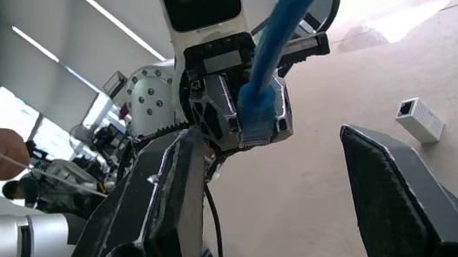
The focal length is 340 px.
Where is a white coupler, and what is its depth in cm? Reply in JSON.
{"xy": [420, 121], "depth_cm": 27.1}
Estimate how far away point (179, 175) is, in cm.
7.2
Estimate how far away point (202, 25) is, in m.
0.198
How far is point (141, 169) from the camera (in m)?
0.071
